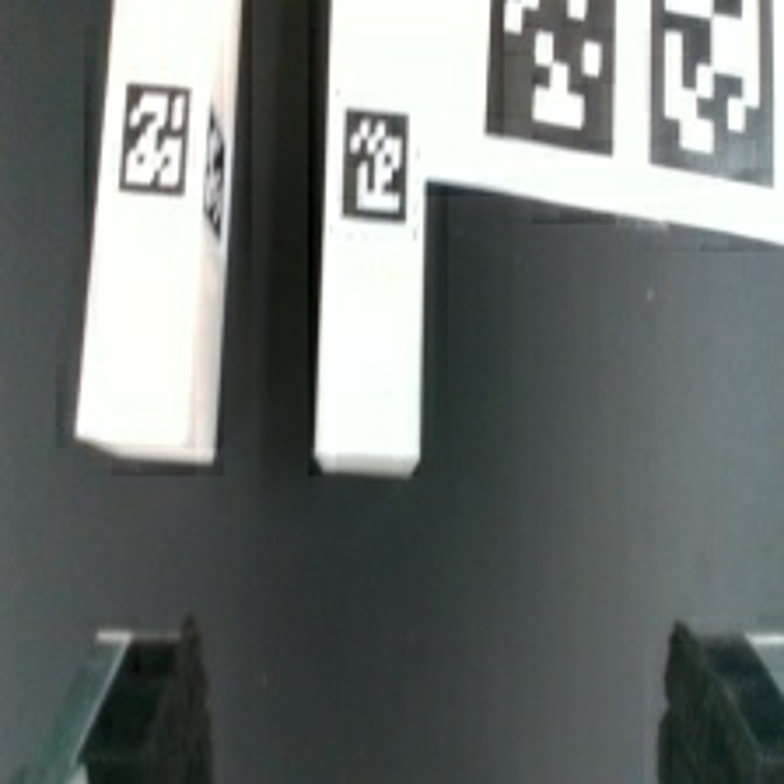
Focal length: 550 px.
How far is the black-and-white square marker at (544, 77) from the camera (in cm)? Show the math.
Actual span: about 4.7 cm
Endpoints: (488, 77), (614, 77)
Span in pixels = 614 - 488 = 126 px
Distance = focal length * actual span / span in pixels = 550 * 4.7 / 126 = 20.5 cm
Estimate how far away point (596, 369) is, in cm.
19.5
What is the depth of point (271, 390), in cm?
19.0
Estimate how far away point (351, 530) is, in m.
0.186
